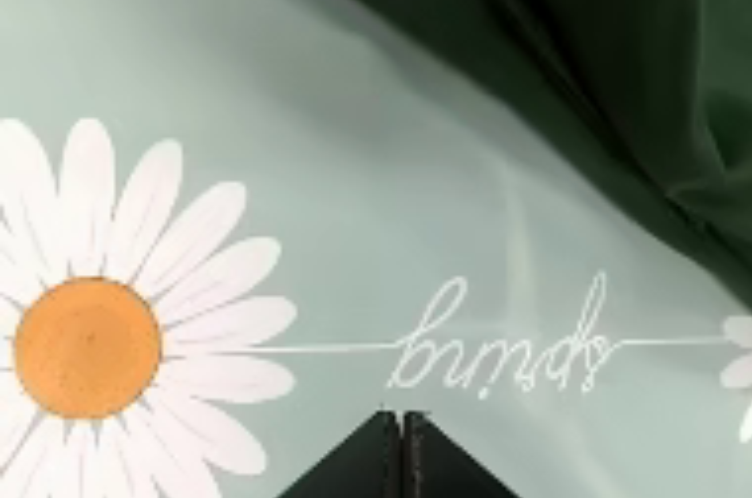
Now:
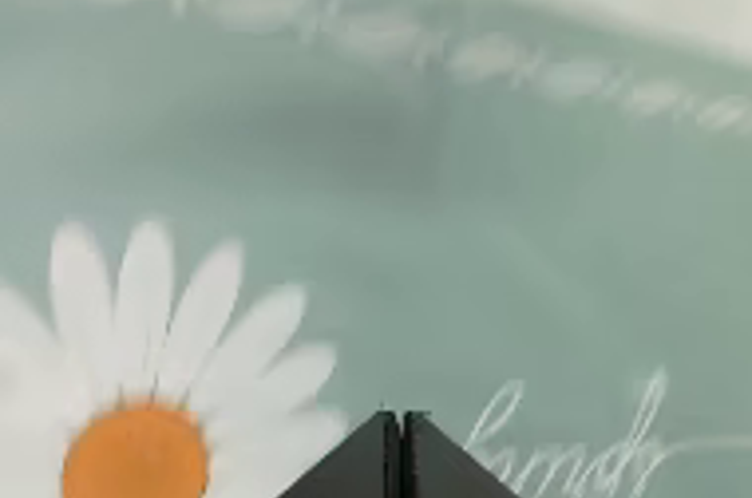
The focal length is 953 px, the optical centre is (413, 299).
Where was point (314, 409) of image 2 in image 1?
[262, 291]
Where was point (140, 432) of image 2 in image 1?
[91, 308]
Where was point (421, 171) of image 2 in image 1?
[357, 62]
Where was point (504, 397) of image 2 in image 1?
[450, 292]
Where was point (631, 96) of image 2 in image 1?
hidden
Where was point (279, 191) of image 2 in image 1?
[217, 77]
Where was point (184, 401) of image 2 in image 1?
[132, 279]
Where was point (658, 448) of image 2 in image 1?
[605, 343]
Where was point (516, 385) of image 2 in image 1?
[461, 281]
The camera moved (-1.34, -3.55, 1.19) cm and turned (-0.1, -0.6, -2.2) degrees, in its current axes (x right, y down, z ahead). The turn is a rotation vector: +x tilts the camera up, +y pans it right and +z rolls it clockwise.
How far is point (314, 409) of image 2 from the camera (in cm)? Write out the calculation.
In image 1: (262, 291)
Lens distortion: small
Corrected for the turn = (262, 291) rotated by (0.1, 0.6, 2.2) degrees = (273, 284)
Parallax in y = 284 - 409 = -125 px
Pixels from centre = 284 - 299 = -15 px
Depth = (focal length * move down - pixels from centre * move ahead) / parallax = (953 * (-3.55) - (-15) * 1.19) / (-125) = (-3383.15 - (-17.85)) / (-125) = -3365.3 / (-125) = 26.9 cm
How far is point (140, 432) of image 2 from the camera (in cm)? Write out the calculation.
In image 1: (91, 308)
Lens distortion: small
Corrected for the turn = (91, 308) rotated by (0.1, 0.6, 2.2) degrees = (102, 294)
Parallax in y = 294 - 432 = -138 px
Pixels from centre = 294 - 299 = -5 px
Depth = (focal length * move down - pixels from centre * move ahead) / parallax = (953 * (-3.55) - (-5) * 1.19) / (-138) = (-3383.15 - (-5.95)) / (-138) = -3377.2 / (-138) = 24.5 cm
